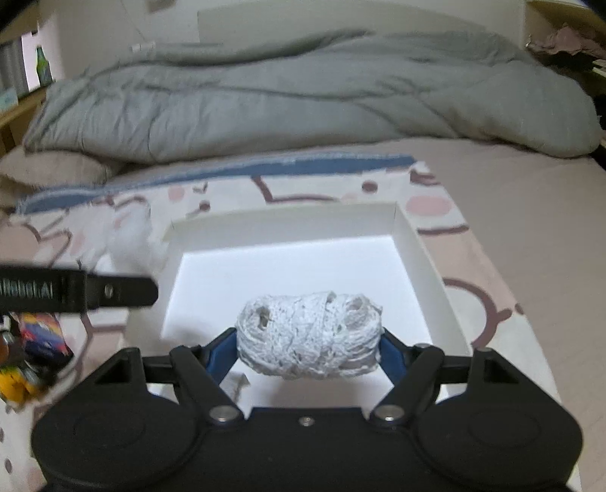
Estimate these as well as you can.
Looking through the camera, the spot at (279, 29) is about 77.2 cm away.
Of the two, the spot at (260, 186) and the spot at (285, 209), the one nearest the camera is the spot at (285, 209).
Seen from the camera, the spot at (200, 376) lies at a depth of 7.0 cm.
